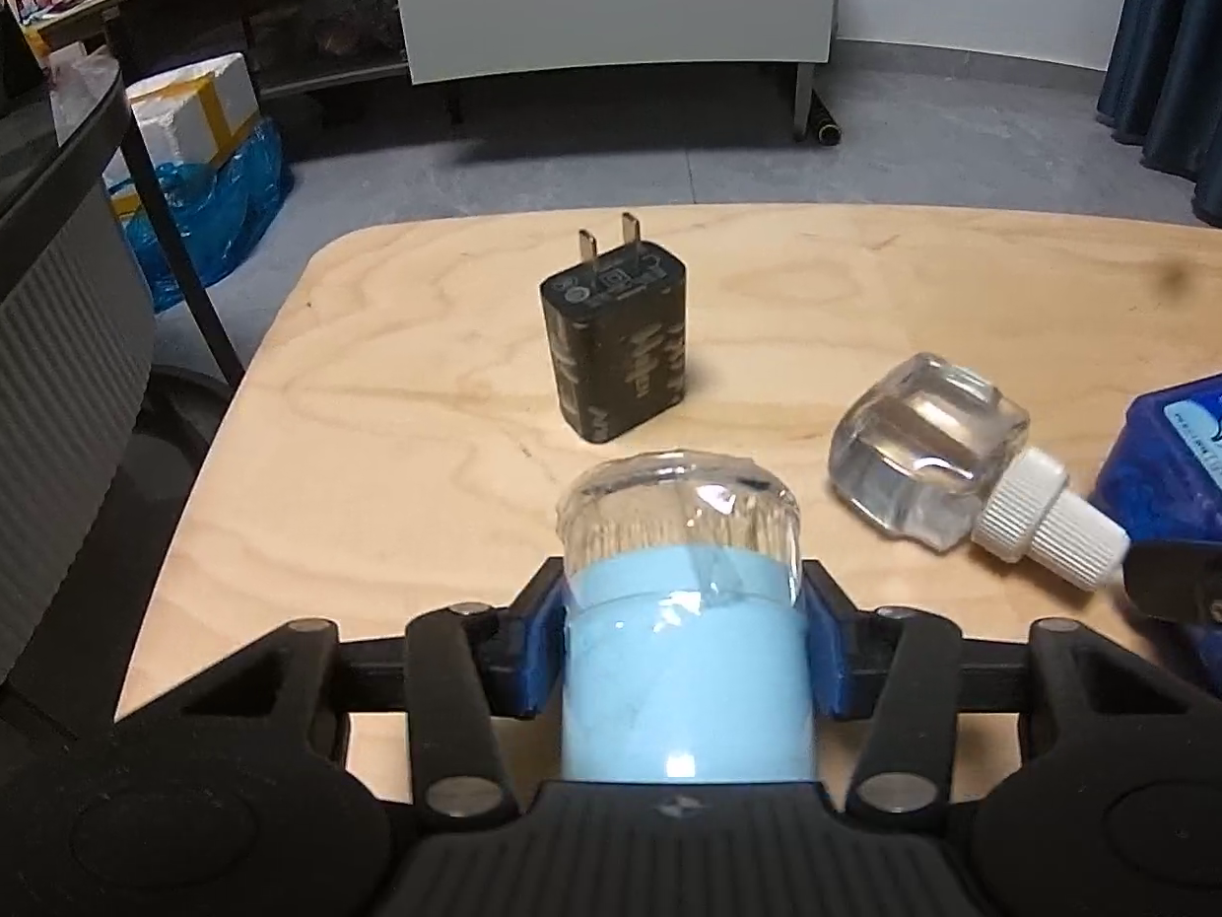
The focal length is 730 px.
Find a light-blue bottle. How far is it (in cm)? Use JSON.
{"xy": [689, 673], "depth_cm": 10.6}
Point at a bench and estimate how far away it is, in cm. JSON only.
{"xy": [935, 318], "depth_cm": 24.9}
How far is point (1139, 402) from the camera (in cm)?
16.9
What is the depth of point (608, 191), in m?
1.12
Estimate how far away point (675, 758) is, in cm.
10.0
